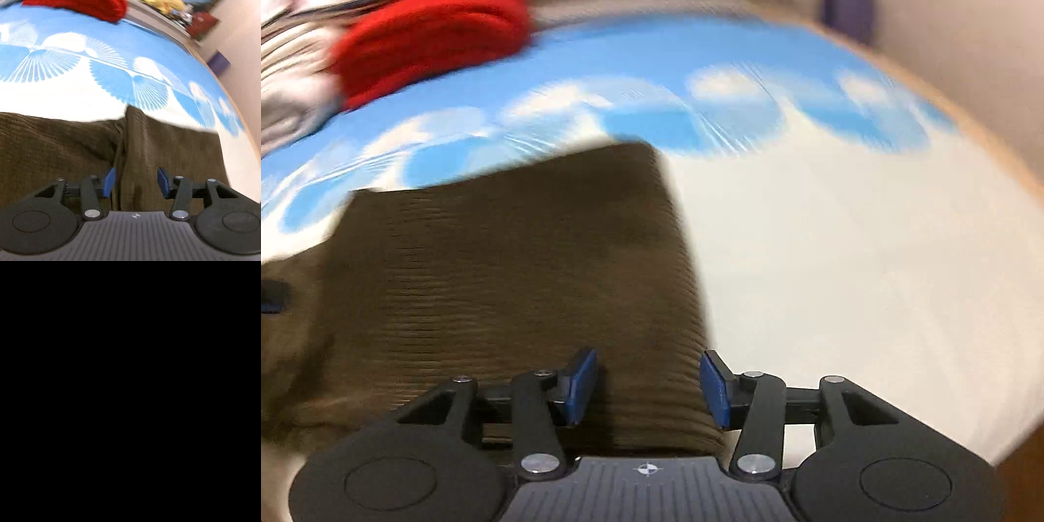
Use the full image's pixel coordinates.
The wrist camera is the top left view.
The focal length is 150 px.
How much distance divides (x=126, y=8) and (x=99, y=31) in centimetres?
26.3

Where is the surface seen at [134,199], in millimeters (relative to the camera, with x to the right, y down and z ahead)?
(4, 78, 156)

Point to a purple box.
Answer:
(219,62)

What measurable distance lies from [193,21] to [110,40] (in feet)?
3.947

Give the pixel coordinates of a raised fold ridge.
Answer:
(129, 128)

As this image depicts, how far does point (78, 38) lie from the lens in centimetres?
37.5

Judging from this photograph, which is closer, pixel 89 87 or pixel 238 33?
pixel 89 87

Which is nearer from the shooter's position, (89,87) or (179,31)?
(89,87)

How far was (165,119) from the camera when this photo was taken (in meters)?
0.344

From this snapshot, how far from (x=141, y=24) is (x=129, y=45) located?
0.546 meters

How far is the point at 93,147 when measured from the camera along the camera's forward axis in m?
0.186

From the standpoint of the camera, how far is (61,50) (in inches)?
12.12

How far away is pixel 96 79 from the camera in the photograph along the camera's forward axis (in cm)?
30.7

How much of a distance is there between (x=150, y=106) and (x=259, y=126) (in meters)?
1.129

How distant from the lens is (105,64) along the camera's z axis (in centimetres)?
35.9

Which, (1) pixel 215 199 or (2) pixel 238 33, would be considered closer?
(1) pixel 215 199

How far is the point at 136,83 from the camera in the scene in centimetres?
37.6

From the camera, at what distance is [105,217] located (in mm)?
60

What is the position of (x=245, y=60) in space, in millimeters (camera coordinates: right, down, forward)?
(1064, -663, 958)
